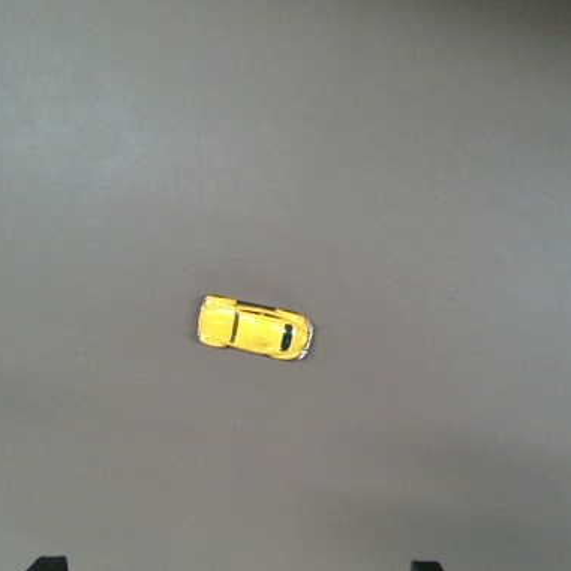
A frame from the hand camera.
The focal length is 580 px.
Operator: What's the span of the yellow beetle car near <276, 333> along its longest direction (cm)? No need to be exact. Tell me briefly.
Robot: The actual length of the yellow beetle car near <276, 333> is close to 11 cm.
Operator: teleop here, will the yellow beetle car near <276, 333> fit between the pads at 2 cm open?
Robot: No.
